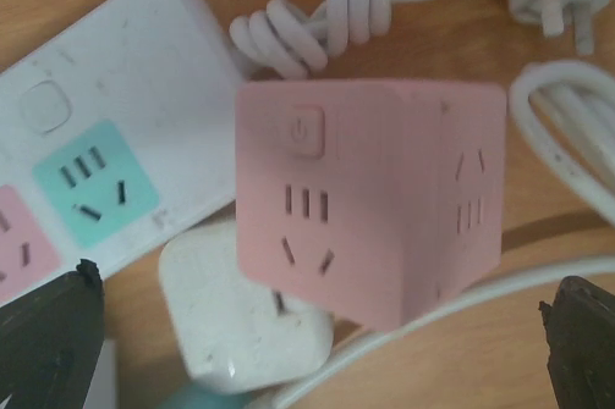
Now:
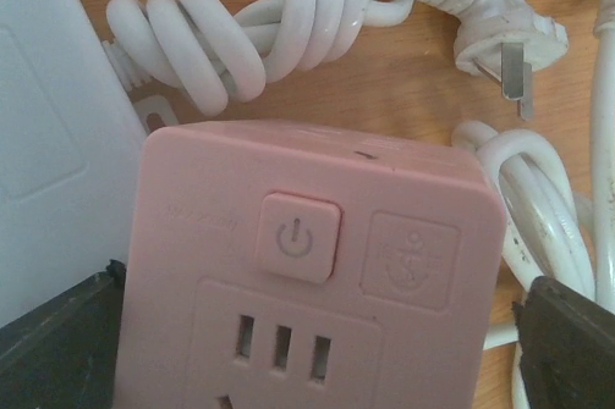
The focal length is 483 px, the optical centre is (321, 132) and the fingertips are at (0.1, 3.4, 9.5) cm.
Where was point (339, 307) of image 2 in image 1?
[328, 171]
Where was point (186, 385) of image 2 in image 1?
[265, 234]
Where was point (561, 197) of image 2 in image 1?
out of view
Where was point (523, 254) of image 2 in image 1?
[571, 170]
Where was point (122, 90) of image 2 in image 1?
[238, 74]
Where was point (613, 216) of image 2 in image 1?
out of view
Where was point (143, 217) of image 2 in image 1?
[238, 136]
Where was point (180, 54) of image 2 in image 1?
[266, 47]
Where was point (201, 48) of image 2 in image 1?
[278, 42]
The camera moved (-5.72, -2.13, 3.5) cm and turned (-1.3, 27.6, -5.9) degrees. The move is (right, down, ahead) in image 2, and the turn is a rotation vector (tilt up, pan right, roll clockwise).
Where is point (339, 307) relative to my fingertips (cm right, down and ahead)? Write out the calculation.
Match in image 1: (328, 171)
Lens distortion: small
With the camera's turn undone = (328, 171) rotated by (1.3, -27.6, 5.9) degrees = (74, 151)
Shift in x = 74 - 339 = -265 px
Pixels from centre = 74 - 321 = -247 px
Depth = (focal length * move right - pixels from centre * move ahead) / shift = (483 * (-5.72) - (-247) * 3.5) / (-265) = (-2762.76 - (-864.5)) / (-265) = -1898.26 / (-265) = 7.2 cm
Right of the camera = (x - centre x) * depth / focal length = (339 - 321) * 7.2 / 483 = 0.3 cm
Down from the camera = (y - centre y) * depth / focal length = (307 - 132) * 7.2 / 483 = 2.6 cm
Offset = (right, down, depth) - fingertips = (0.3, 2.6, 7.2) - (0.1, 3.4, 9.5) = (0.2, -0.8, -2.3) cm
Would closing now pinch that exact spot? maybe
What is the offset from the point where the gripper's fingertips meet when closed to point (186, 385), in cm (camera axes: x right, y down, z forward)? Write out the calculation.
Match in image 1: (265, 234)
Lens distortion: small
With the camera's turn undone = (265, 234) rotated by (1.3, -27.6, 5.9) degrees = (-19, 221)
Shift in x = -19 - 186 = -205 px
Pixels from centre = -19 - 321 = -340 px
Depth = (focal length * move right - pixels from centre * move ahead) / shift = (483 * (-5.72) - (-340) * 3.5) / (-205) = (-2762.76 - (-1190)) / (-205) = -1572.76 / (-205) = 7.7 cm
Right of the camera = (x - centre x) * depth / focal length = (186 - 321) * 7.7 / 483 = -2.2 cm
Down from the camera = (y - centre y) * depth / focal length = (385 - 132) * 7.7 / 483 = 4.0 cm
Offset = (right, down, depth) - fingertips = (-2.2, 4.0, 7.7) - (0.1, 3.4, 9.5) = (-2.3, 0.6, -1.8) cm
Would closing now pinch that exact spot? maybe
